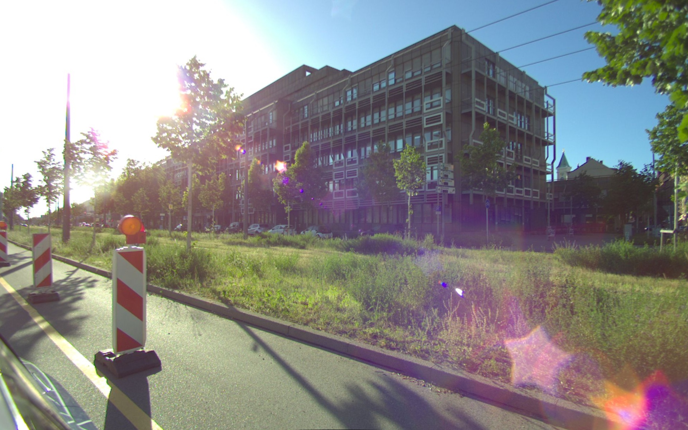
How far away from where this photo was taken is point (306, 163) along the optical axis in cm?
3962

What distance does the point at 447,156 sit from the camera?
35.7 m

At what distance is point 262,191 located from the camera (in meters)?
47.3

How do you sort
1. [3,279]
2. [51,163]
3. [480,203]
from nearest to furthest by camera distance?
[3,279] → [51,163] → [480,203]

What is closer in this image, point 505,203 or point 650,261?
point 650,261

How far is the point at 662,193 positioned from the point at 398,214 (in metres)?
22.8

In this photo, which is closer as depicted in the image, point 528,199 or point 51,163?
point 51,163

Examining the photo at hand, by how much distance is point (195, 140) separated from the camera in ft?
32.3

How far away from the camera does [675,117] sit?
11316mm

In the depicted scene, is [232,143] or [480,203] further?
[480,203]

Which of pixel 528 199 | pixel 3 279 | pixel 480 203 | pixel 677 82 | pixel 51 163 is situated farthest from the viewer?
pixel 528 199

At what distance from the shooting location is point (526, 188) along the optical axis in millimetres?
46892

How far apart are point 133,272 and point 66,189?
1567cm

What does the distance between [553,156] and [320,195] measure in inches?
1337

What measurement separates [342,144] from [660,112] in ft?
121

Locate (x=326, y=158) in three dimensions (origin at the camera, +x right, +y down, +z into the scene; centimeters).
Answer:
(-180, -792, 5234)

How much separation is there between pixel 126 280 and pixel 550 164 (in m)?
55.0

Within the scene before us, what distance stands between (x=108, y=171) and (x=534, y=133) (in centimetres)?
4621

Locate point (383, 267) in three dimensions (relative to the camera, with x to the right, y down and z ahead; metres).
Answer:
(0.91, 1.07, 7.28)

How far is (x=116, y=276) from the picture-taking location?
881 centimetres

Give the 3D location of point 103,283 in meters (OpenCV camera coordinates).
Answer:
(-5.72, 1.65, 8.69)

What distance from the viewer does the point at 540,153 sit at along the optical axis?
46762mm

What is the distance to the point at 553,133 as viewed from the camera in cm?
5015
